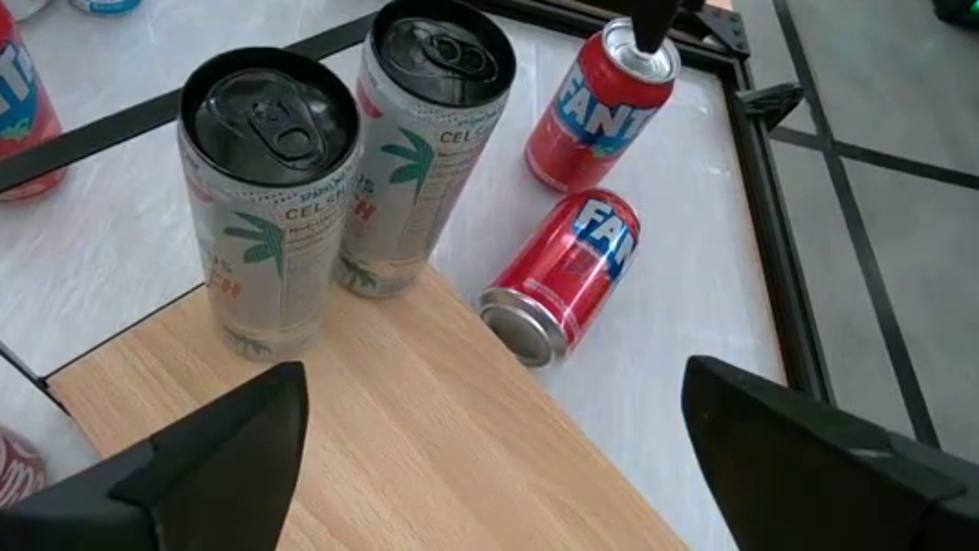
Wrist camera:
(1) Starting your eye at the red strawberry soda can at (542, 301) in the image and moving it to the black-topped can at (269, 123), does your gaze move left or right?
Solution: left
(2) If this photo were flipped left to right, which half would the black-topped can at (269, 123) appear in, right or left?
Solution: right
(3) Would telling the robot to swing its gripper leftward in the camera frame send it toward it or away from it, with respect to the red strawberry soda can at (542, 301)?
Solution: away from it
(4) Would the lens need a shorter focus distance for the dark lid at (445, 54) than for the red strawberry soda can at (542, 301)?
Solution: yes
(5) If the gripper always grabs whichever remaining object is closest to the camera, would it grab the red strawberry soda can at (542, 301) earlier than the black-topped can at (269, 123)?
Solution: no
